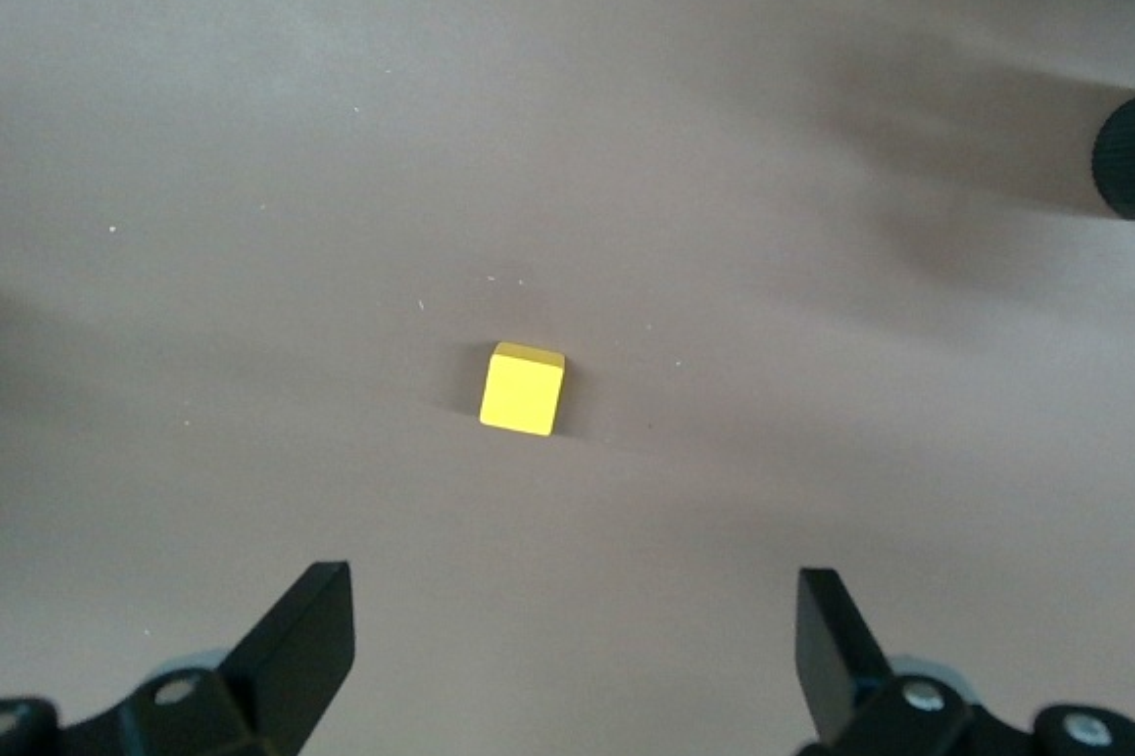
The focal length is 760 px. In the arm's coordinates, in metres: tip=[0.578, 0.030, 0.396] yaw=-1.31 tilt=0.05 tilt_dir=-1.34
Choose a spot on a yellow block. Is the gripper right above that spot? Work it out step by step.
Yellow block: at (524, 375)
Going straight down, the gripper lands at: (583, 328)
Gap right in the image ≈ -0.041 m
Gap up in the image ≈ -0.024 m
Image right, in the arm's axes = (cos(yaw), sin(yaw)) = (cos(-1.31), sin(-1.31)) = (0.258, -0.966)
Image up, in the arm's axes = (-sin(yaw), cos(yaw)) = (0.966, 0.258)
Move = gap right × image right + gap up × image up = -0.041 × (0.258, -0.966) + (-0.024) × (0.966, 0.258) = (-0.034, 0.033) m
Target = tip + move = (0.578, 0.030) + (-0.034, 0.033) = (0.544, 0.063) m
Distance to move = √((-0.034)² + 0.033²) = 0.047 m
Lined up (within 0.02 m)? 0.047 ≥ 0.02, so no
